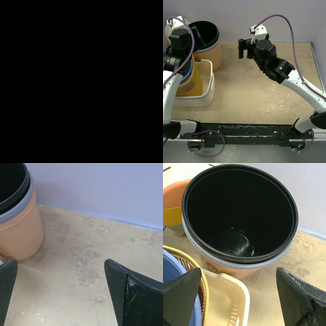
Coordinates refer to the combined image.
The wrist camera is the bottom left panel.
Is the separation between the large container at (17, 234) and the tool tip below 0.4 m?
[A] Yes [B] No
[A] Yes
